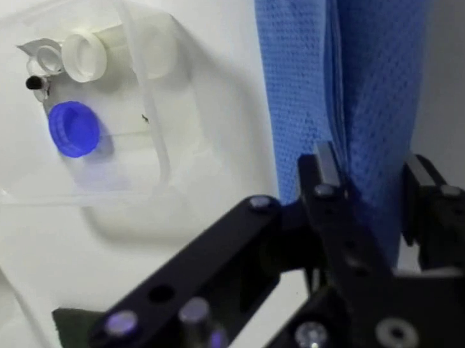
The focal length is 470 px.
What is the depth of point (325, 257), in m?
0.10
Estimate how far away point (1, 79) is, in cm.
34.5
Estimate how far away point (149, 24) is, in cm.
27.2
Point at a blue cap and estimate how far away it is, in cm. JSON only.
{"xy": [75, 130], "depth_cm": 30.7}
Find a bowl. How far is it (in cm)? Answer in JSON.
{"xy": [7, 144], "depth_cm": 36.5}
